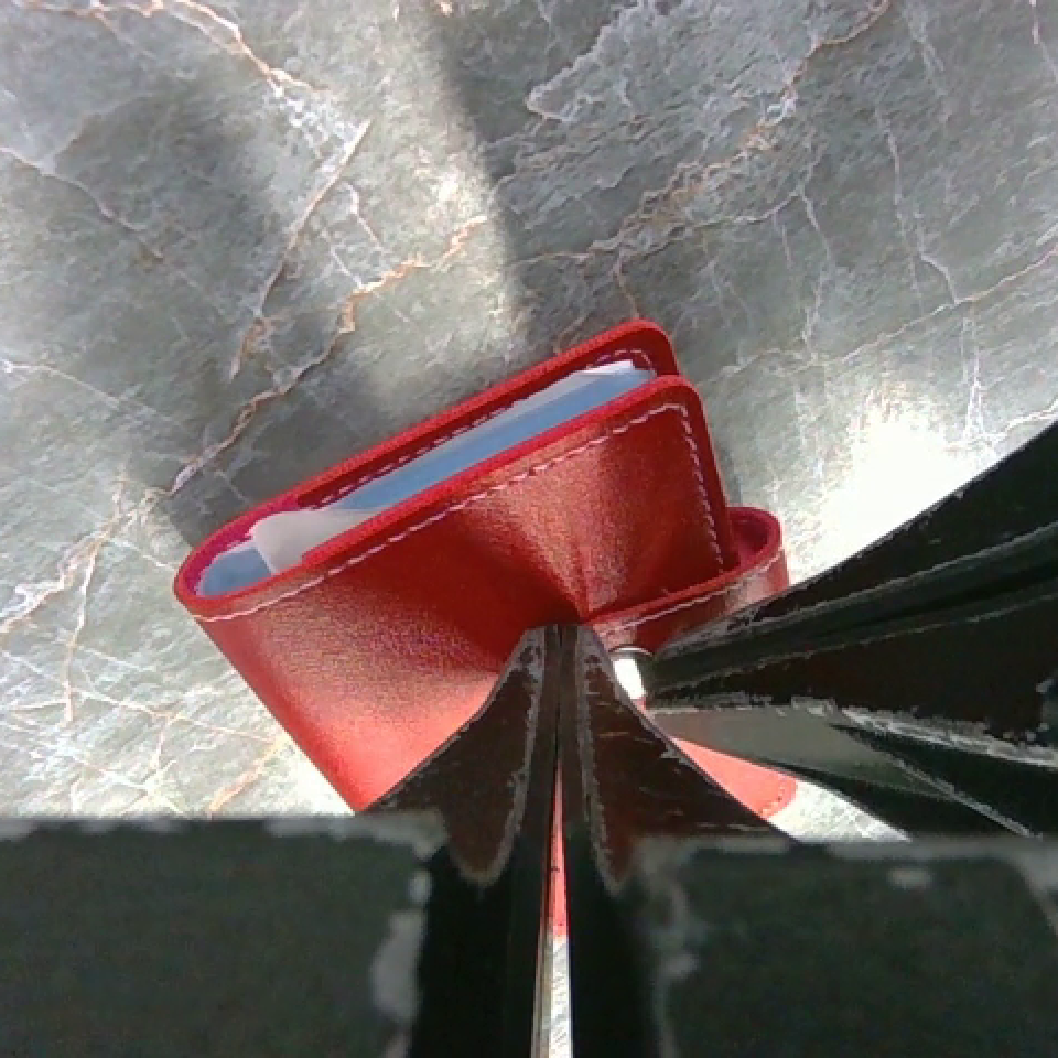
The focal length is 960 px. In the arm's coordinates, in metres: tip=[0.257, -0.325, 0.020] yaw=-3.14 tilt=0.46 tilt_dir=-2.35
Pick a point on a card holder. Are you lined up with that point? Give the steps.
Card holder: pixel (574, 527)
Going straight down, the gripper lands at: (530, 595)
Error right in the picture ≈ 0.002 m
Error up in the picture ≈ 0.022 m
Picture right, in the arm's axes = (cos(yaw), sin(yaw)) = (cos(-3.14), sin(-3.14)) = (-1.000, -0.002)
Picture up, in the arm's axes = (-sin(yaw), cos(yaw)) = (0.002, -1.000)
Move = error right · picture right + error up · picture up = 0.002 · (-1.000, -0.002) + 0.022 · (0.002, -1.000) = (-0.002, -0.022) m
Goal = tip + move = (0.257, -0.325) + (-0.002, -0.022) = (0.255, -0.347) m
Length of the move = √((-0.002)² + (-0.022)²) = 0.022 m
Lined up (within 0.02 m)? 0.022 ≥ 0.02, so no
